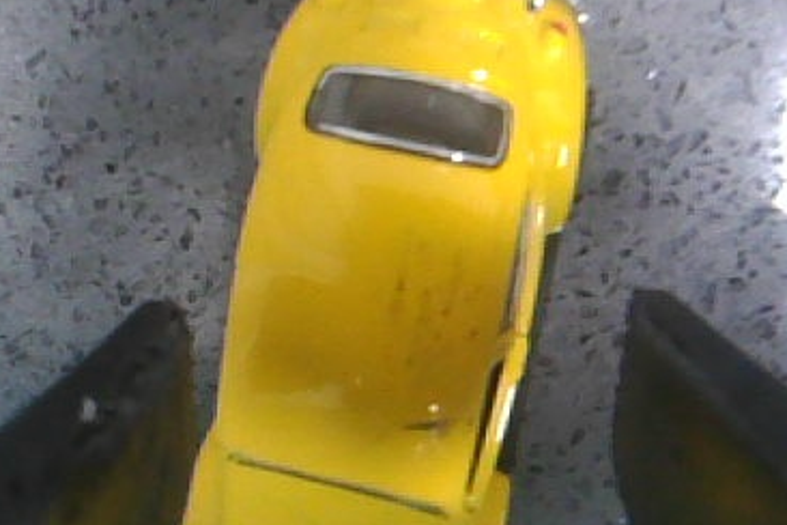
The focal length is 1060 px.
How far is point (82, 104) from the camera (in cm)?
17.0
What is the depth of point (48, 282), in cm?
17.4
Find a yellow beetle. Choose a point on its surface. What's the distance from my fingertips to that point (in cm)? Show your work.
Where the fingertips would meet: at (391, 424), depth ≈ 11.6 cm
Yellow beetle: at (420, 121), depth ≈ 13.3 cm
Ahead = object depth - fingertip depth = 13.3 - 11.6 = 1.7 cm
Right of the fingertips ≈ 0.4 cm
Down from the fingertips ≈ -3.3 cm
Distance = √(ahead² + right² + down²) = √(1.7² + 0.4² + (-3.3)²) = 3.7 cm
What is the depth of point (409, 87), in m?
0.135
